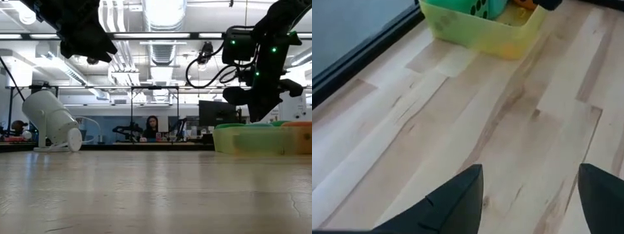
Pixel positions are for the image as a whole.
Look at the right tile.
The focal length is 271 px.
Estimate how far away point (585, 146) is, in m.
0.348
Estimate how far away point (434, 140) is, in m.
0.346
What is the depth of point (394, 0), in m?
2.205
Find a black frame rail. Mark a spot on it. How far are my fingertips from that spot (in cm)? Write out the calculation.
Where the fingertips would meet: at (533, 173), depth ≈ 11.0 cm
Black frame rail: at (340, 66), depth ≈ 39.9 cm
Ahead = object depth − fingertip depth = 39.9 − 11.0 = 28.9 cm
Right of the fingertips ≈ -26.0 cm
Down from the fingertips ≈ -10.9 cm
Total distance = √(ahead² + right² + down²) = √(28.9² + (-26.0)² + (-10.9)²) = 40.4 cm
